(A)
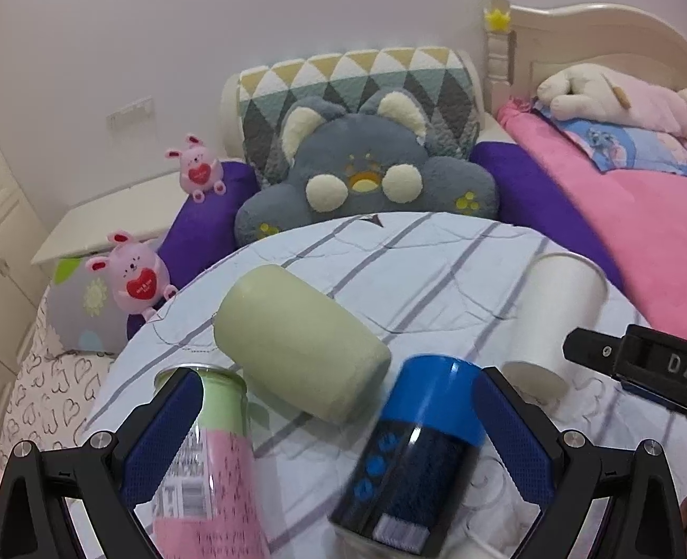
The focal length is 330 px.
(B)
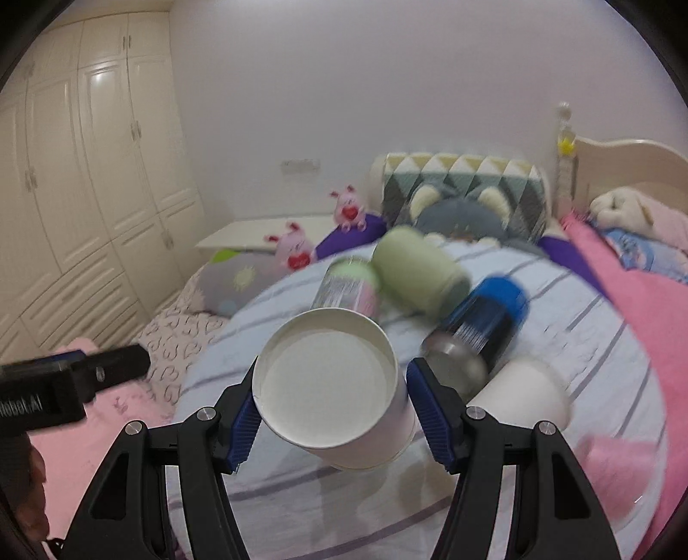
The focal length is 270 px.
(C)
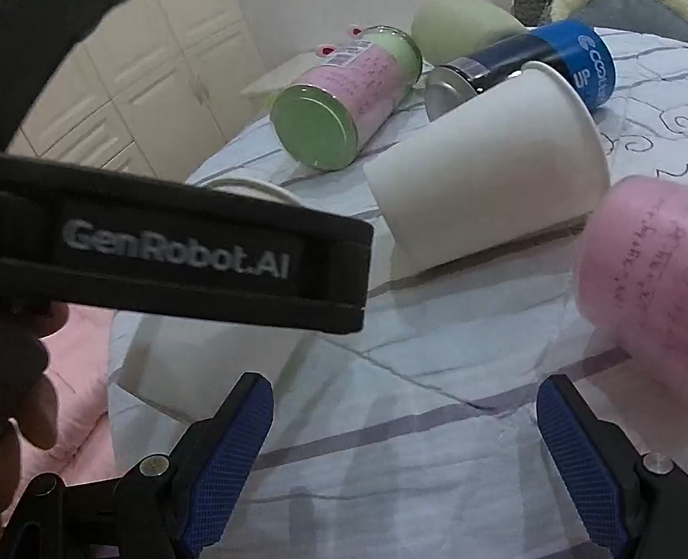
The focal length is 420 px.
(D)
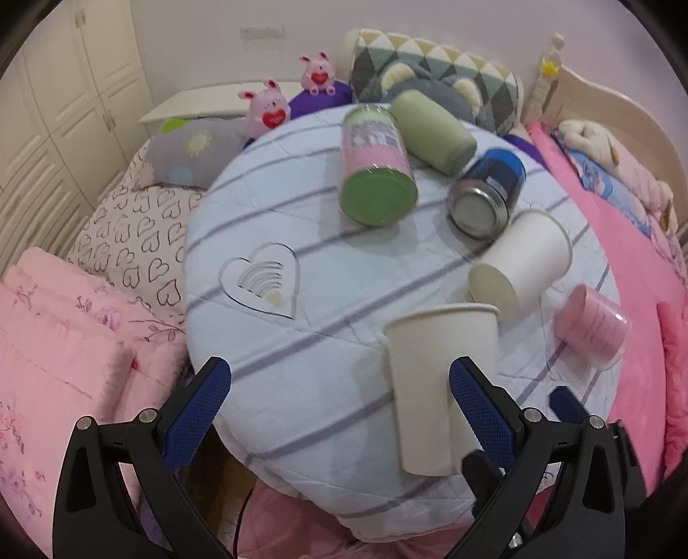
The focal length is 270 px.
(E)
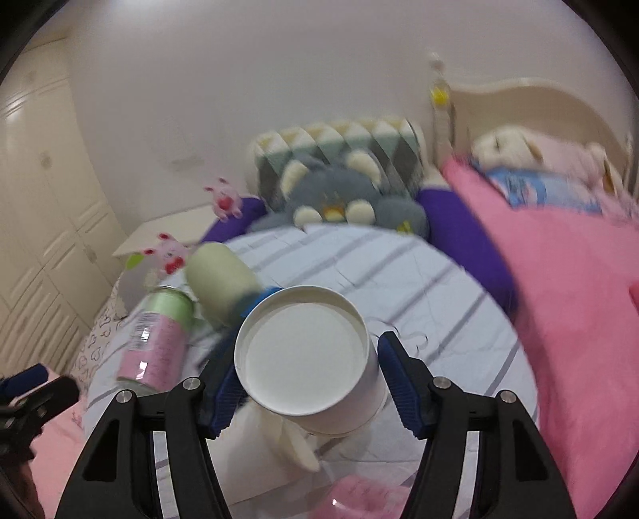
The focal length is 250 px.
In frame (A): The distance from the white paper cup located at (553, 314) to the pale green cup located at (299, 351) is 156 mm.
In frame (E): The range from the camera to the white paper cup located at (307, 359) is 86 mm.
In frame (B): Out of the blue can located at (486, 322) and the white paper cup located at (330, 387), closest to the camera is the white paper cup.
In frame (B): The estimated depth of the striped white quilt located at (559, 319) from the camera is 225 mm.
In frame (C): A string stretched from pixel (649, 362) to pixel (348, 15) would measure 1657 mm.
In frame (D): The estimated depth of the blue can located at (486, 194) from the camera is 187 mm.
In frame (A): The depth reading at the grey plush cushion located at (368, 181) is 709 mm.
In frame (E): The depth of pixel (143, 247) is 1097 mm.
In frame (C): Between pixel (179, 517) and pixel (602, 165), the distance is 160 mm.
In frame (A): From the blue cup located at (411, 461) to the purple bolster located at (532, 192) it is 617 mm.
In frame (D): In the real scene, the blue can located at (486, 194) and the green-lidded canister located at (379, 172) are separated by 95 mm, point to point.
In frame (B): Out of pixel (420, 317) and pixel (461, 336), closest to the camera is pixel (461, 336).
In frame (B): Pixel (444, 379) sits 187 mm from the camera.
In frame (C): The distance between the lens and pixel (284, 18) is 1590 mm.
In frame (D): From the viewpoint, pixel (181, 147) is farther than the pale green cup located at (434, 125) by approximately 539 mm.
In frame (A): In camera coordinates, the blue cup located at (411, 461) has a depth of 131 mm.
